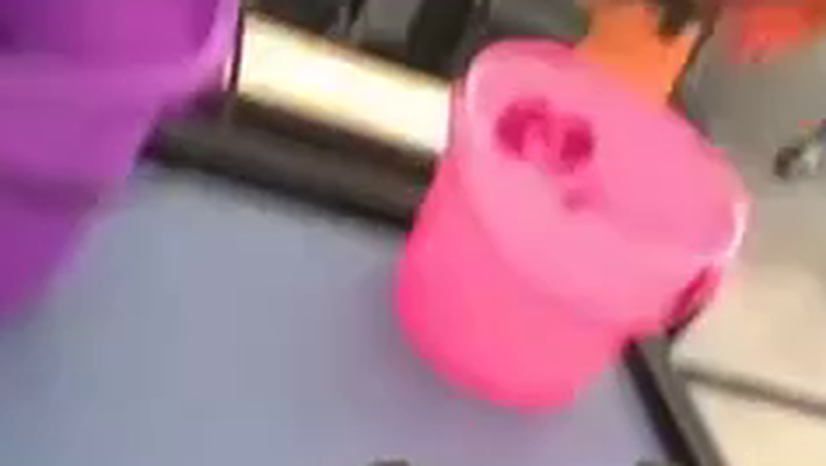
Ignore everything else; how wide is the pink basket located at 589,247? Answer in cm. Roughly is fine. 13 cm
